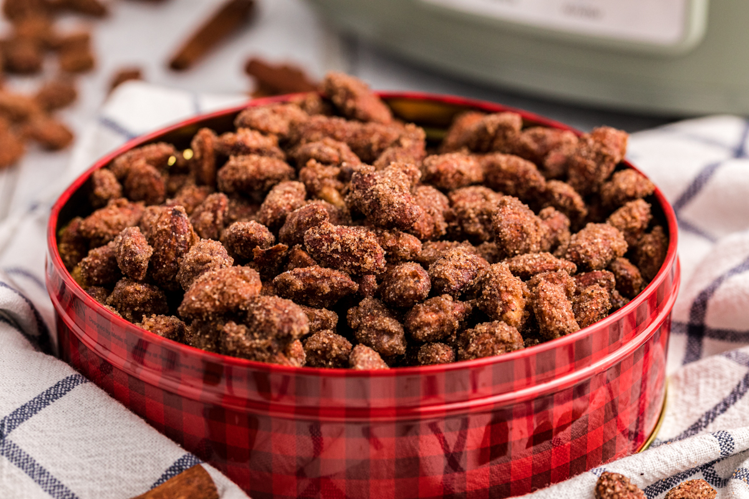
The width of the candied almond at [220, 292] is 13 mm.
The candied almond at [220, 292] lies at roughly 325 mm from the camera.
The estimate for the length of the candied almond at [220, 292] is 25 mm.
